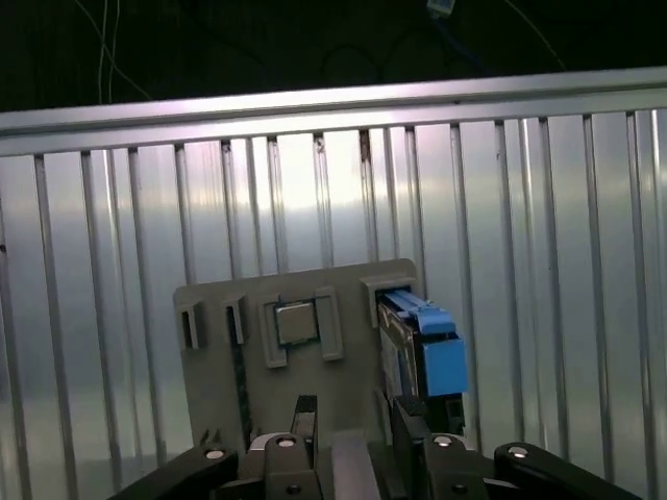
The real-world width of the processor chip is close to 3.3 cm.
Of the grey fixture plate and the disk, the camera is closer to the disk.
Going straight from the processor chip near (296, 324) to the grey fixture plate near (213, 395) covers 9.6 cm.
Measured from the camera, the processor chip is 34.3 cm away.
